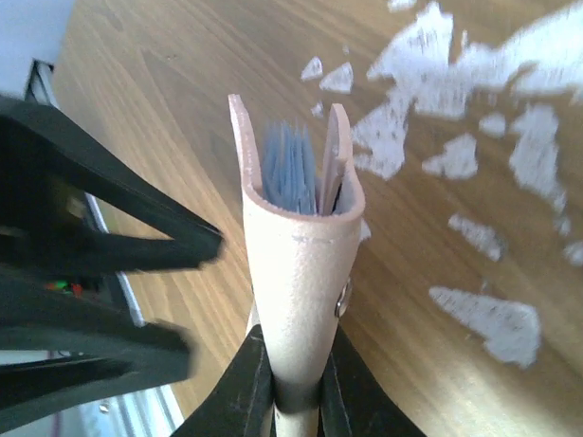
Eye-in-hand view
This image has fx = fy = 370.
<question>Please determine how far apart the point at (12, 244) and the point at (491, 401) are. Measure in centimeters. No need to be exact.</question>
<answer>17</answer>
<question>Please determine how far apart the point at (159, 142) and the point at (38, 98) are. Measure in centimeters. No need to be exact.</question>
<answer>34</answer>
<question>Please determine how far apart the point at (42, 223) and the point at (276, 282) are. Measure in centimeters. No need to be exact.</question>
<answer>12</answer>
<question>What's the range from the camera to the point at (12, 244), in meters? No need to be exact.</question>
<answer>0.14</answer>
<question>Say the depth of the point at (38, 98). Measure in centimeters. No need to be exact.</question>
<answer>47</answer>
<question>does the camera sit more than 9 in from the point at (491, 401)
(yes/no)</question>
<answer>no</answer>
